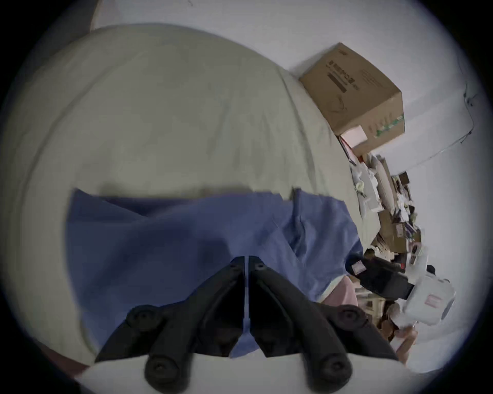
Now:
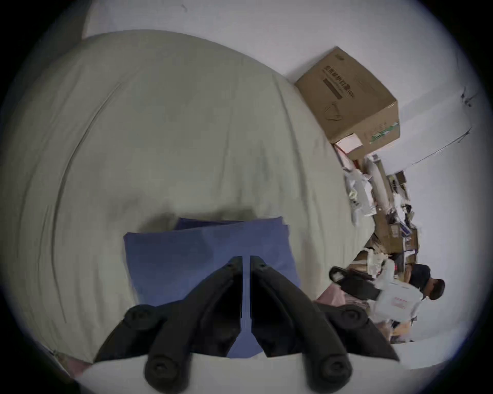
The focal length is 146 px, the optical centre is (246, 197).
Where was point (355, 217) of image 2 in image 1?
[363, 210]
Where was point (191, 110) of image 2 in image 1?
[191, 78]
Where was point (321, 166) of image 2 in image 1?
[327, 151]
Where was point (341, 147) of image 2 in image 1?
[346, 140]
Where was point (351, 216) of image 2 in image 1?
[359, 208]
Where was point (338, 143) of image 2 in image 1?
[343, 135]
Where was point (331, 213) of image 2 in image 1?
[340, 198]
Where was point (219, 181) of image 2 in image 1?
[215, 137]
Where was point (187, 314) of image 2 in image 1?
on the gripper
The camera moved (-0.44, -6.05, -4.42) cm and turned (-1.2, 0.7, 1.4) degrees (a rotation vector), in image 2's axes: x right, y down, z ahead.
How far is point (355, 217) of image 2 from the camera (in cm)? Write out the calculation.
In image 1: (363, 210)
Lens distortion: too large to triangulate
Depth ≈ 53.1 cm
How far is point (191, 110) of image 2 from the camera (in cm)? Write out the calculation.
In image 1: (191, 78)
Lens distortion: too large to triangulate
Depth ≈ 24.7 cm
